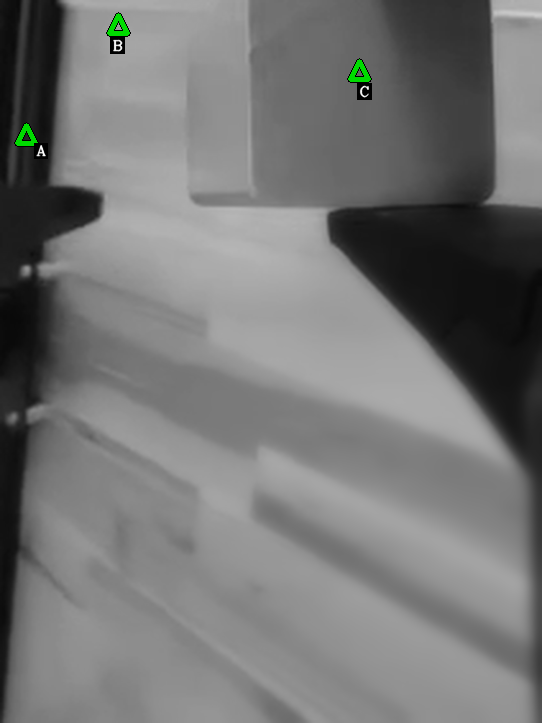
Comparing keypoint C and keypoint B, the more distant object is keypoint B.
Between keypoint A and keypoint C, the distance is 53.1 cm.
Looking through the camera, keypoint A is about 56.9 cm away.
